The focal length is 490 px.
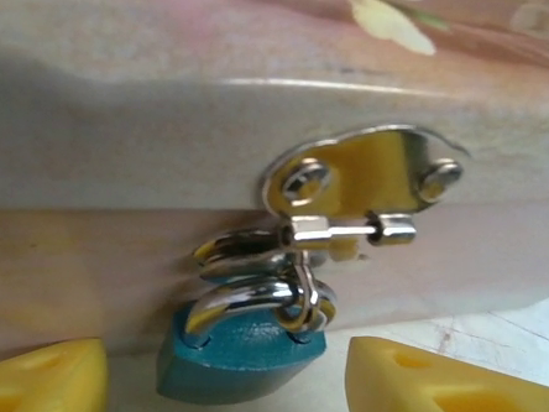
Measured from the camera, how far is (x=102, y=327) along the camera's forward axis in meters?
0.09

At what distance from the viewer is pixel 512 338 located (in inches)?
5.83

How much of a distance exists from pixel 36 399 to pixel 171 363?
0.02 m

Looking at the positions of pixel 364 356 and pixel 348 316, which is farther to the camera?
pixel 348 316

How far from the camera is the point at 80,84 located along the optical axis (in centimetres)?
4.0

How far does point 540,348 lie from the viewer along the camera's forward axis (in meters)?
0.15

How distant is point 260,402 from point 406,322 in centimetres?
4.8

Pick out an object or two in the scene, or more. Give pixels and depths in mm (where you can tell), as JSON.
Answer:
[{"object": "hasp", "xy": [366, 184]}, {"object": "pink illustrated tin", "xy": [145, 118]}, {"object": "padlock", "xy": [242, 356], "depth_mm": 84}]

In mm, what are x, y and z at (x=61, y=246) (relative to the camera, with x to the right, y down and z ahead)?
(-28, 5, 62)

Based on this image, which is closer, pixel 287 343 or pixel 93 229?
pixel 93 229

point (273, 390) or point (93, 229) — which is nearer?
point (93, 229)

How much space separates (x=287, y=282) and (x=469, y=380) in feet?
0.10

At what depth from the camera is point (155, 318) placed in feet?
0.29

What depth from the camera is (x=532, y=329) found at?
0.15m

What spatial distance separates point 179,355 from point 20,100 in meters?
0.05

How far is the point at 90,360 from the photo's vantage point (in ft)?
0.27

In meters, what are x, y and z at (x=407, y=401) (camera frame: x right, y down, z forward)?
(0.018, 0.027, 0.070)

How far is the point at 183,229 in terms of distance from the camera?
0.07 m
